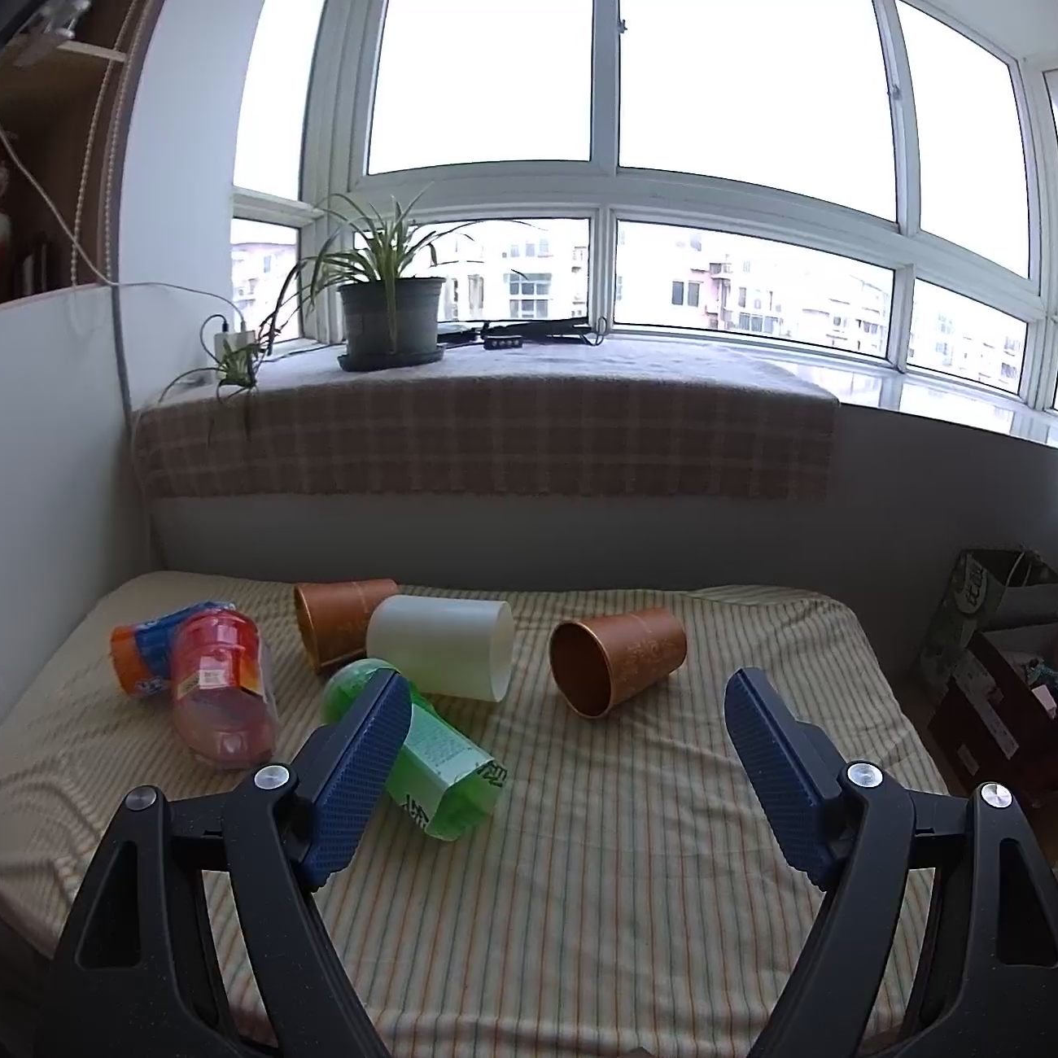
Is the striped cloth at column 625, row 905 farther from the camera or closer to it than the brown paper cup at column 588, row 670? closer
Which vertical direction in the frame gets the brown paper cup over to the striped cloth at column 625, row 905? down
